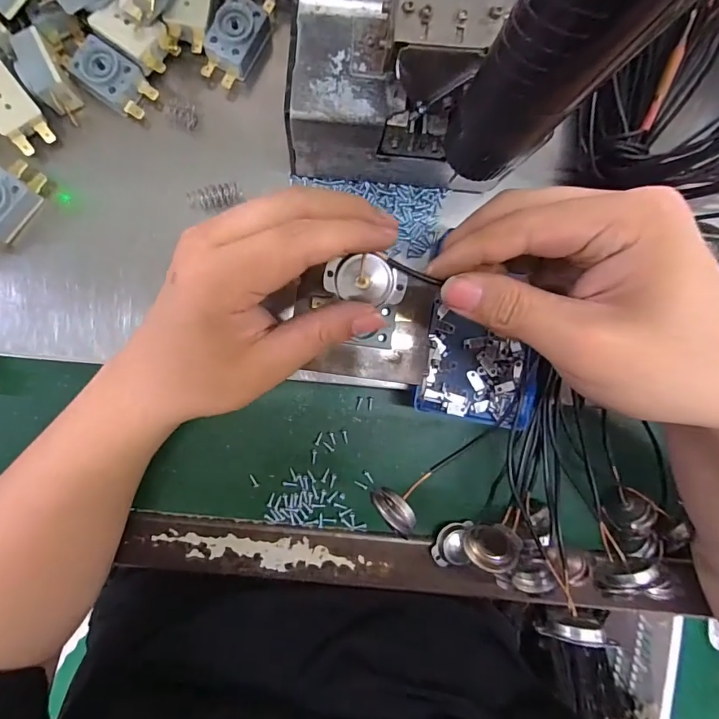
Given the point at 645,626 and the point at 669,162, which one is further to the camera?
the point at 645,626

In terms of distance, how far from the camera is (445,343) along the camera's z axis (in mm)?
282

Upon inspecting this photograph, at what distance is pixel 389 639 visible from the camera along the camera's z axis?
0.297 meters

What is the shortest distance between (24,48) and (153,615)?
0.385 meters

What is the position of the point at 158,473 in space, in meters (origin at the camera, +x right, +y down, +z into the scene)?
(-0.142, 0.080, 0.295)

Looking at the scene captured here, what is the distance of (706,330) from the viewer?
0.164 metres

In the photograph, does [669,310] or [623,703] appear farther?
[623,703]

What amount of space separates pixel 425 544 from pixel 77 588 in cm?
22.3

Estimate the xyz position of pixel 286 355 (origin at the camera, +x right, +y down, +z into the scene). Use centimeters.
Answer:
(-3.4, -0.2, 19.2)

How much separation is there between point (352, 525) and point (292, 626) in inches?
3.03

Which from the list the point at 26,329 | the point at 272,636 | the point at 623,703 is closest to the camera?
the point at 26,329

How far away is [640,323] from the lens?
0.548 ft

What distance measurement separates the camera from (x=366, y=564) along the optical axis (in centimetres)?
30.9

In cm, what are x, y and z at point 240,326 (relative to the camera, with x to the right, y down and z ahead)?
(-5.1, -1.4, 18.0)

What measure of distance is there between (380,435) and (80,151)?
274mm

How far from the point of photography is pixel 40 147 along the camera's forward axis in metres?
0.256

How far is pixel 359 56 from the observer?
0.642ft

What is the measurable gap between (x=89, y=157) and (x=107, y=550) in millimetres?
252

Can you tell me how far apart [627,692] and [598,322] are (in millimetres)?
1096

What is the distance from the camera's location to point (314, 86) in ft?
0.638

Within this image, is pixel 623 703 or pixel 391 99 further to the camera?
pixel 623 703

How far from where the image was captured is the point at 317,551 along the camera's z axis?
0.304 metres

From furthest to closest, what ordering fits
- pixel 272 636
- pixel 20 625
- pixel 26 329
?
pixel 272 636 → pixel 26 329 → pixel 20 625
